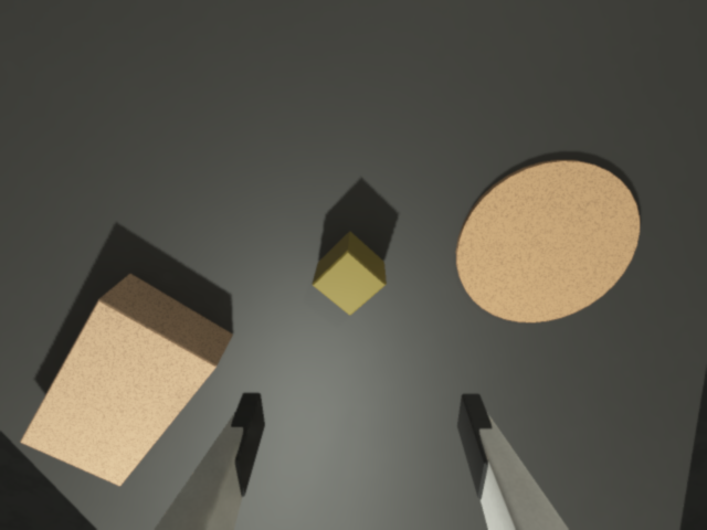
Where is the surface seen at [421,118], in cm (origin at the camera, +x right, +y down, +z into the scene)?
(3.5, -7.6, 19.5)

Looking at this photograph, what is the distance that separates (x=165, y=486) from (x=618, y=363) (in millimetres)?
385

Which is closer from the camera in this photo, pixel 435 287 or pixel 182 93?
pixel 182 93

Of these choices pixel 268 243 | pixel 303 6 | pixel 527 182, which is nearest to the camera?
pixel 303 6

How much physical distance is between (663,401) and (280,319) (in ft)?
0.93

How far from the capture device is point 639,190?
0.683 ft

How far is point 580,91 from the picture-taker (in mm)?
187

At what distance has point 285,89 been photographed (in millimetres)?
191

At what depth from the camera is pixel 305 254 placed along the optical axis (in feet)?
0.76

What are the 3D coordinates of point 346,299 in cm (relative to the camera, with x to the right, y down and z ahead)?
(-0.4, 2.0, 21.1)

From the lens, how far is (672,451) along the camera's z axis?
29.8cm

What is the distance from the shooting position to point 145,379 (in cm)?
23.8

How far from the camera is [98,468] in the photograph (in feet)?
0.92

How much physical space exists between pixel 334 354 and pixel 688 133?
240 millimetres

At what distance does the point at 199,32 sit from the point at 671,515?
0.51 meters

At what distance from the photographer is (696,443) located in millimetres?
1350
